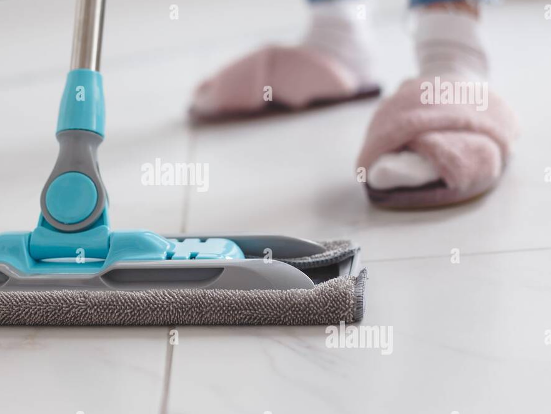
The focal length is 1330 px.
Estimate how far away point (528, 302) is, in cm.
91.7
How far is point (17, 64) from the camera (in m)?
2.08
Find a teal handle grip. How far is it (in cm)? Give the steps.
Position in the image: (82, 102)
Endpoints: (80, 129), (85, 70)
Apparent size = sqrt((85 - 80)^2 + (129 - 70)^2) = 59 px
True size ≈ 4.3 cm
Depth = focal length * true size / apparent size = 1330 * 4.3 / 59 = 96.9 cm
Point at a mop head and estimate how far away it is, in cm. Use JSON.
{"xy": [91, 305], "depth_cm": 90.6}
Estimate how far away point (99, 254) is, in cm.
94.5
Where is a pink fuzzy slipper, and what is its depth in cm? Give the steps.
Position in the image: (275, 84)
Endpoints: (193, 96), (377, 86)
Apparent size = sqrt((377 - 193)^2 + (96 - 86)^2) = 184 px
True size ≈ 22.3 cm
Depth = focal length * true size / apparent size = 1330 * 22.3 / 184 = 161.2 cm
